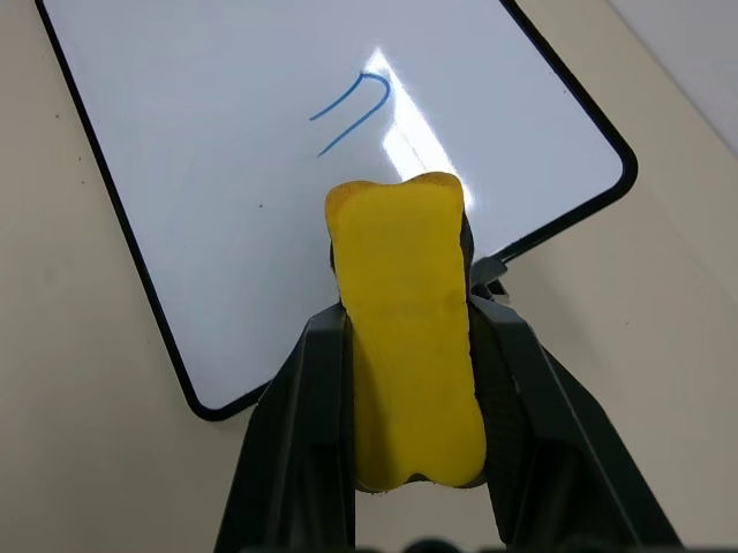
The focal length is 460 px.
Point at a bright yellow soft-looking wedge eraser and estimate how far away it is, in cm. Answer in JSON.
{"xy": [398, 258], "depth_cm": 8.9}
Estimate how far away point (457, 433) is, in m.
0.077
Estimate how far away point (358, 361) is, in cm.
8.3
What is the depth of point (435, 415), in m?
0.078
